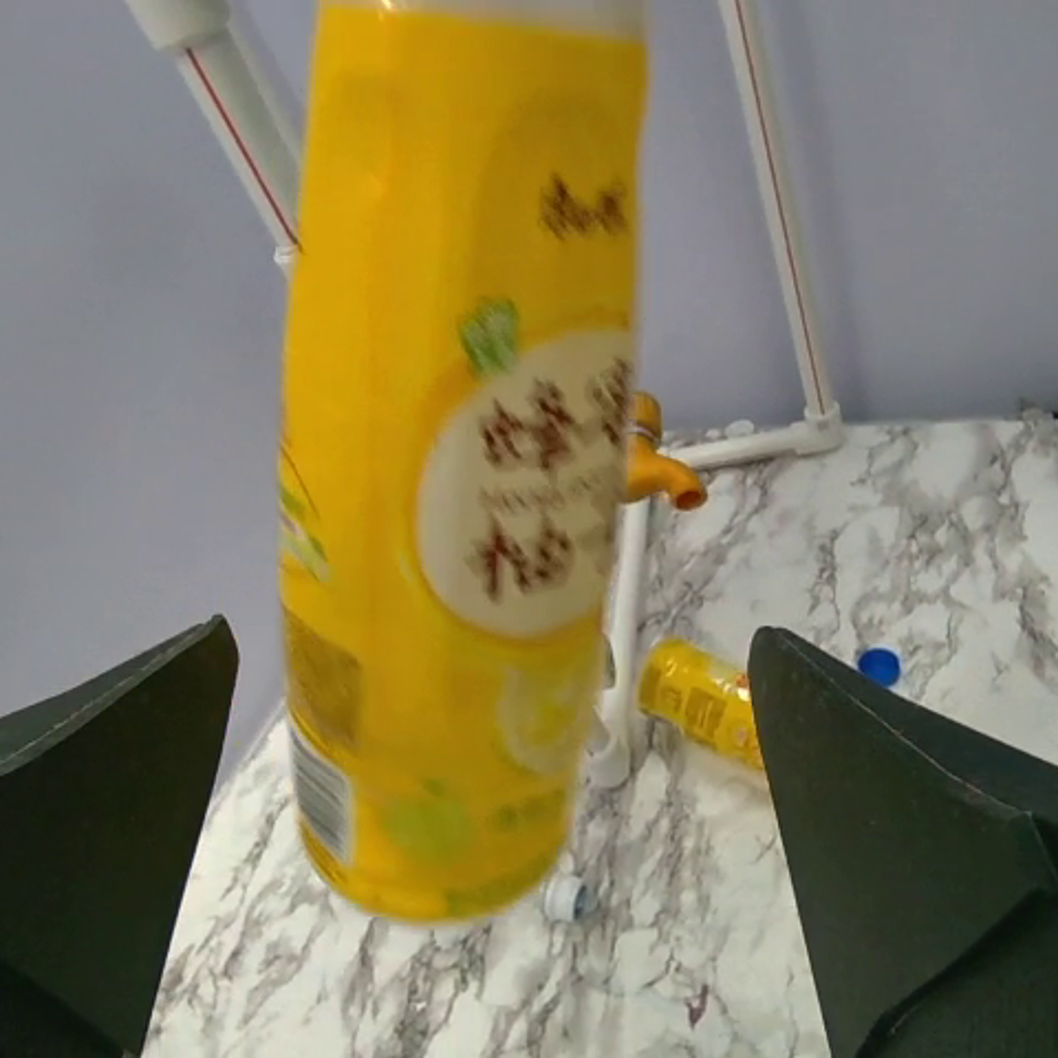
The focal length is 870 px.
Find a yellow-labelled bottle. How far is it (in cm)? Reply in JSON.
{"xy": [695, 693], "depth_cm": 63.6}
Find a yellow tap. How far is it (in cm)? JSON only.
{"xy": [651, 472], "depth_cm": 46.5}
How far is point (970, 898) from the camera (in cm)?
7.8
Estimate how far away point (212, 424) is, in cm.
83.8
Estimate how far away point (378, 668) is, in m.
0.15
